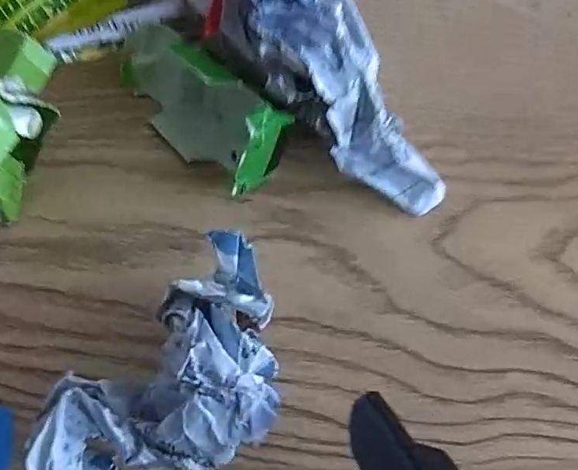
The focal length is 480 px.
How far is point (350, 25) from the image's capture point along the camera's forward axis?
0.551 feet

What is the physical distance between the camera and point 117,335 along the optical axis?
14.1 centimetres

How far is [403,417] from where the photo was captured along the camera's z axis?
13.4 centimetres

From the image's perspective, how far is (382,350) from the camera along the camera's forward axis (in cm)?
14.5

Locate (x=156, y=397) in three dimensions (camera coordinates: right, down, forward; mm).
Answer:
(-31, 38, 105)

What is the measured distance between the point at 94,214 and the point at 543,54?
0.252 m

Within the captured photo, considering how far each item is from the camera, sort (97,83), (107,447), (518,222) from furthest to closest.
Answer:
(97,83), (518,222), (107,447)

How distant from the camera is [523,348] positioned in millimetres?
147

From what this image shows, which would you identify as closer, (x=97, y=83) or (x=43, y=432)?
(x=43, y=432)

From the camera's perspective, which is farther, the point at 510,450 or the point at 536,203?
the point at 536,203

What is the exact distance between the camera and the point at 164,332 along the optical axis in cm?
14.3

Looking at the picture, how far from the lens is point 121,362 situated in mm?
137

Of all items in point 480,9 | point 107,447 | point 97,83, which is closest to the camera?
point 107,447

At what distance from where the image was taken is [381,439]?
9.5cm

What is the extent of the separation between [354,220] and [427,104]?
7.4 centimetres

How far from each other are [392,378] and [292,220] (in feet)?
0.207

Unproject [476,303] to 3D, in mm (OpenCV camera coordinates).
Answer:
(65, 22, 155)

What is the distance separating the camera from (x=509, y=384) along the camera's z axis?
5.54 inches

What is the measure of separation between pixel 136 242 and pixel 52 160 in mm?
58

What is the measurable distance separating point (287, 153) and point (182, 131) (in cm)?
4.0

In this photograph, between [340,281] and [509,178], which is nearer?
[340,281]

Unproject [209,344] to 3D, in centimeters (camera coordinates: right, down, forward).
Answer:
(-1.8, 2.5, 10.7)

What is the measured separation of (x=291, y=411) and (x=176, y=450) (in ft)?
0.133
